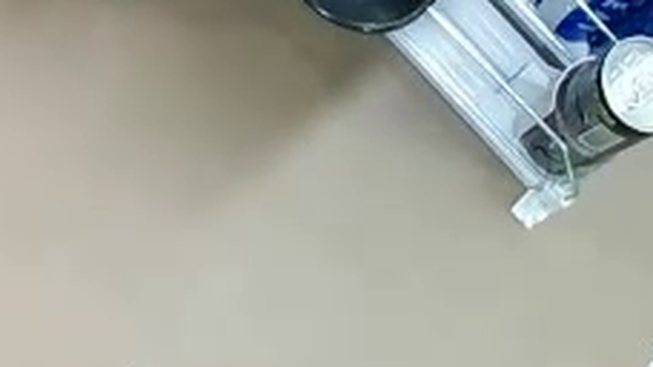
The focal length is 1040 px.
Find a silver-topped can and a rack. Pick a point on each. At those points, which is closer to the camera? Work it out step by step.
Silver-topped can: at (622, 98), depth ≈ 52.2 cm
Rack: at (482, 44), depth ≈ 64.1 cm
Compare the depths: 52.2 < 64.1
Closer: silver-topped can
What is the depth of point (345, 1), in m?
0.483
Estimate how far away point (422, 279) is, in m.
0.599
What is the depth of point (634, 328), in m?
0.624
